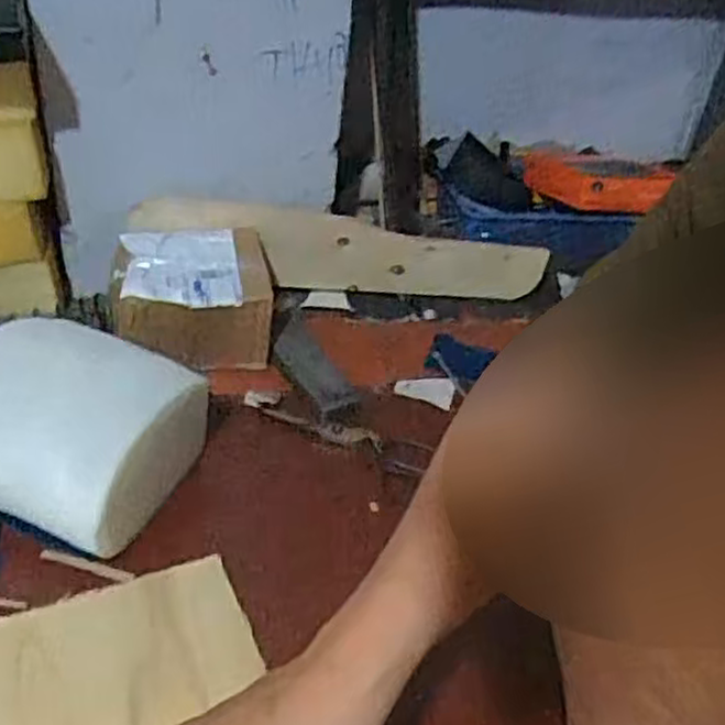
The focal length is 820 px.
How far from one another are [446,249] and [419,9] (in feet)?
1.040

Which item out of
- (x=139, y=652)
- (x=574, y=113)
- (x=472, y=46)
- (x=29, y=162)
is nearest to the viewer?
(x=139, y=652)

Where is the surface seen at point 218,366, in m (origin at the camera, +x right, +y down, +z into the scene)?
(-0.160, 0.004, 0.906)

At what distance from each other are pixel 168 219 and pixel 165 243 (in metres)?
0.036

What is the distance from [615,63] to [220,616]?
101.4 cm

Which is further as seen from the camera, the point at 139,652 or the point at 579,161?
the point at 579,161

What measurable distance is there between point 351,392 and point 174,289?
0.218 m

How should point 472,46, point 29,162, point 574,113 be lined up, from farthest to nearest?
point 574,113
point 472,46
point 29,162

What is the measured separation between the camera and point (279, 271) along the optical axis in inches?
39.26

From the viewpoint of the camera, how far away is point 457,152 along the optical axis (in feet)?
3.978

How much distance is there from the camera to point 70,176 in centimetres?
92.1

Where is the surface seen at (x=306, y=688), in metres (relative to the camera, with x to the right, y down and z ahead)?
(-0.025, 0.143, 0.363)

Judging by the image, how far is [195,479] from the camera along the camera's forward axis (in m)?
0.811

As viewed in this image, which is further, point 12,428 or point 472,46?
point 472,46

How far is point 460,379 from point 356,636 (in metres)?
0.584

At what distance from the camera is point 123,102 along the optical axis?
877 millimetres

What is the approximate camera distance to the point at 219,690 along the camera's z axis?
615 mm

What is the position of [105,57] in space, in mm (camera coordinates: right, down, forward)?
(-265, -314, 828)

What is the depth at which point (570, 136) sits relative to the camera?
4.178 feet

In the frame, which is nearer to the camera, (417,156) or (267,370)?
(267,370)

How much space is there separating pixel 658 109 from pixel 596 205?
0.275 m

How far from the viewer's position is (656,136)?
1.301m

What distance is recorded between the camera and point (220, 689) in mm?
615
